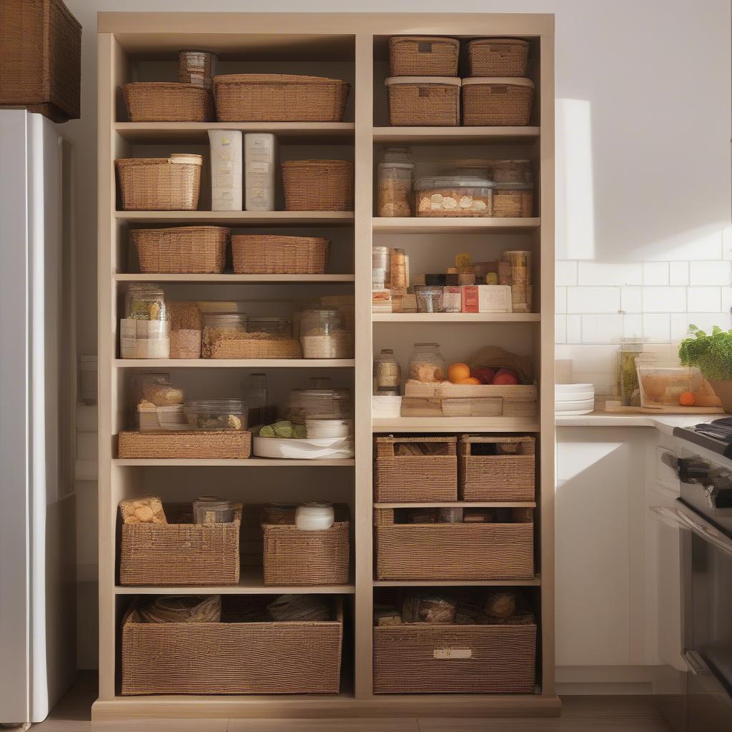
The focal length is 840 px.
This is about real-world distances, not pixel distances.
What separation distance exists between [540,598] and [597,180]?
5.15 feet

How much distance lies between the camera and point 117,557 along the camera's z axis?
2.87 metres

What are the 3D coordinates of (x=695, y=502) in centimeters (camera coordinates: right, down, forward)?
(94, 39, 240)

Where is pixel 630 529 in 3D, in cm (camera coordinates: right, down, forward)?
(90, 56, 286)

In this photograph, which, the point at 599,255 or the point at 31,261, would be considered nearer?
the point at 31,261

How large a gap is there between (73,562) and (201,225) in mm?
1321

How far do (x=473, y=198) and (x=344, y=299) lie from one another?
560 mm

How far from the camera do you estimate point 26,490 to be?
2.69m

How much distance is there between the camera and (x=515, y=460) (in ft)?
9.27

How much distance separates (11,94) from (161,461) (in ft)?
4.28

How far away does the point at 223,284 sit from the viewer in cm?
316

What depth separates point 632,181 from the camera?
3213mm

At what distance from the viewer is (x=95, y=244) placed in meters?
3.20

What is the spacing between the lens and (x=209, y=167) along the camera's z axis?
319 cm

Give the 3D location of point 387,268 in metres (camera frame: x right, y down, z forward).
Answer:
(0.07, -0.34, 2.89)

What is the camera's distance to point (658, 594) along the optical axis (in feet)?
9.10

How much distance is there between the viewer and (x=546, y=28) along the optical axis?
2.78 metres

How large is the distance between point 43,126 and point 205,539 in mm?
1451

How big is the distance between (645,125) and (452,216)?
37.3 inches
